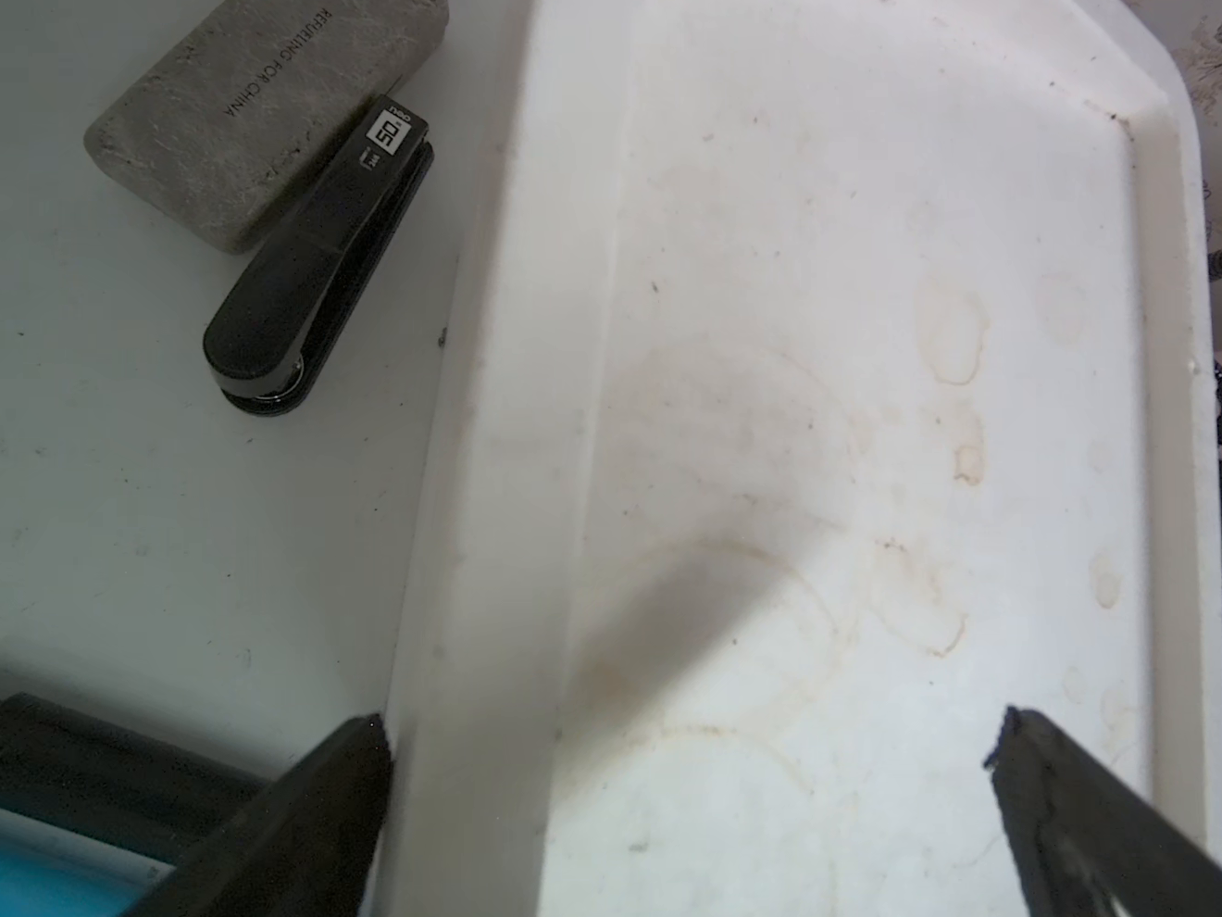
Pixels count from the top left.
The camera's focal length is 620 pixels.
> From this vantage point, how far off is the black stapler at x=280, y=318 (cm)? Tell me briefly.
The black stapler at x=280, y=318 lies at roughly 25.2 cm from the camera.
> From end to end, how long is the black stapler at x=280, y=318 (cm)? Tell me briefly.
The longest side of the black stapler at x=280, y=318 is approximately 14.8 cm.
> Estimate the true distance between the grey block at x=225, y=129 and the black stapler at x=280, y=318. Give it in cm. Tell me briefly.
The distance from the grey block at x=225, y=129 to the black stapler at x=280, y=318 is 9.1 cm.
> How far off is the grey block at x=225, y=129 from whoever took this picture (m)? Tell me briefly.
In camera coordinates, the grey block at x=225, y=129 has a depth of 0.273 m.
